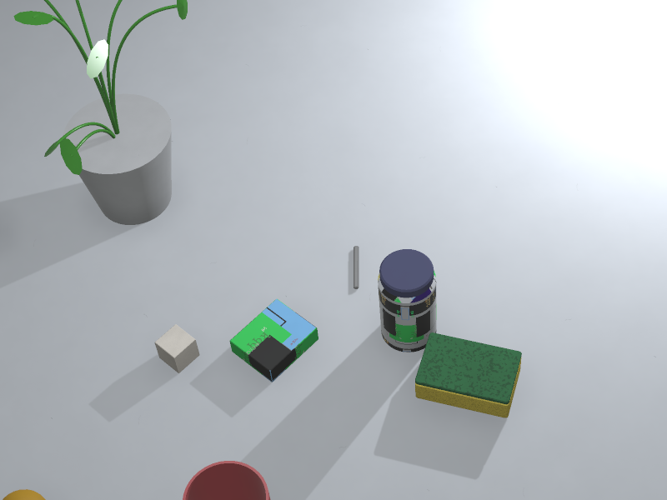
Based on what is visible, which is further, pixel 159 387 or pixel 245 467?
pixel 159 387

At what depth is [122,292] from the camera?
5.459ft

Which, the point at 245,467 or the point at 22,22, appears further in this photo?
the point at 22,22

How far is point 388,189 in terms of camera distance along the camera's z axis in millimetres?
1741

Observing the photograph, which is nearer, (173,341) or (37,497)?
(37,497)

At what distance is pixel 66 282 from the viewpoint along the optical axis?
5.513 feet

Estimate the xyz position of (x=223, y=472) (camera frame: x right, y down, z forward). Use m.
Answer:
(-0.118, 0.239, 1.384)

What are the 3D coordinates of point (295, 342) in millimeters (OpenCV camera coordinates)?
(-46, 112, 1567)

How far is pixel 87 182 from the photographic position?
5.468ft

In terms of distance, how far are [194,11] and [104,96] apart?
430 mm

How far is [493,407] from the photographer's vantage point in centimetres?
150.0

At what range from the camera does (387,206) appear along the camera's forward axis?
1724 mm

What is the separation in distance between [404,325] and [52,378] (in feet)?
1.449

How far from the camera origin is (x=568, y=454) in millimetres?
1477

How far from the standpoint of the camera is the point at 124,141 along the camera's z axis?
1654 millimetres

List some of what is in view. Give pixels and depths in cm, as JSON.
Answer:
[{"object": "box", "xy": [274, 340], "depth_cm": 157.1}, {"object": "sponge", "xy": [468, 375], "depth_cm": 150.7}]

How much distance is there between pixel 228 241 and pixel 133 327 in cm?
17.6

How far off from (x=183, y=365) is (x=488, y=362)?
0.372m
